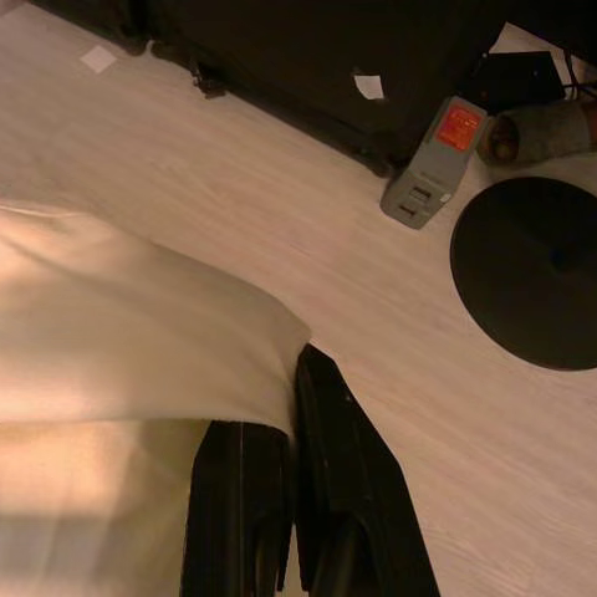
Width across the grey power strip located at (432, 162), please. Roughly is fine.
Roughly 72 mm.

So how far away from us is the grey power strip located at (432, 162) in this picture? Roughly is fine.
I'd say 705 mm.

